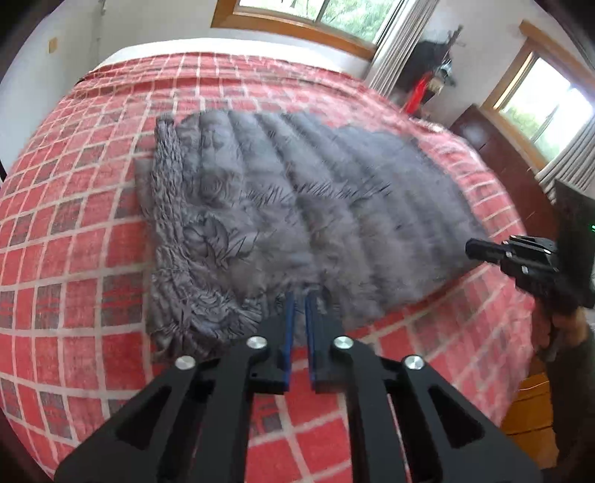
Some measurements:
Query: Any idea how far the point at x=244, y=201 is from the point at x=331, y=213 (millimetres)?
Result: 64
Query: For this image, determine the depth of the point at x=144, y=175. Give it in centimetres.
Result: 16.3
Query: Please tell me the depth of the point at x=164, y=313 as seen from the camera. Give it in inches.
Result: 4.2
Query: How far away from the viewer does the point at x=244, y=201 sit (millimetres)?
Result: 155
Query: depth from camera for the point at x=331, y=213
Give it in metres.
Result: 0.170
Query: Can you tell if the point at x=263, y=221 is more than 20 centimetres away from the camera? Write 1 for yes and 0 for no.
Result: 0
